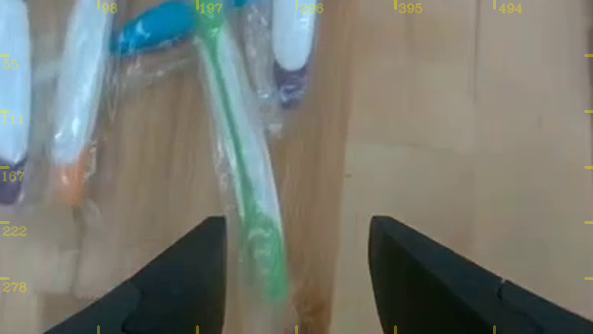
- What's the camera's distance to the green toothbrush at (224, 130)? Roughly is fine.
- 153 millimetres
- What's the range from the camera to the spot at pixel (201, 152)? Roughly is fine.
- 152 millimetres
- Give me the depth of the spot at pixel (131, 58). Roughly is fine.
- 152 millimetres
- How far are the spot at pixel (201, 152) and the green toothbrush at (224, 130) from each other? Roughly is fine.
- 10 millimetres
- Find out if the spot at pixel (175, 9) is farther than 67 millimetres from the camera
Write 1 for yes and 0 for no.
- 1
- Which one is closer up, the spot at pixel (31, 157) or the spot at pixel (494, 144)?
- The spot at pixel (31, 157)
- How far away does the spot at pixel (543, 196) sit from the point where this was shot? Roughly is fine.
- 171 millimetres
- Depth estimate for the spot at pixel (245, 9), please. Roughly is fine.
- 160 millimetres
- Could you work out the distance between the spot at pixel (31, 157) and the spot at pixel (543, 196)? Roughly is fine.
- 162 millimetres
